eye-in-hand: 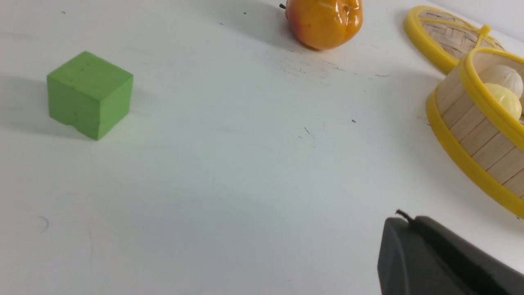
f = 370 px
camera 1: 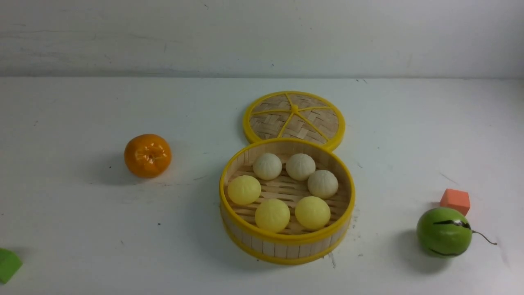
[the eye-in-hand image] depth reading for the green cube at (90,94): 0.21 m
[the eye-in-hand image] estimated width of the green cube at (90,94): 0.05 m
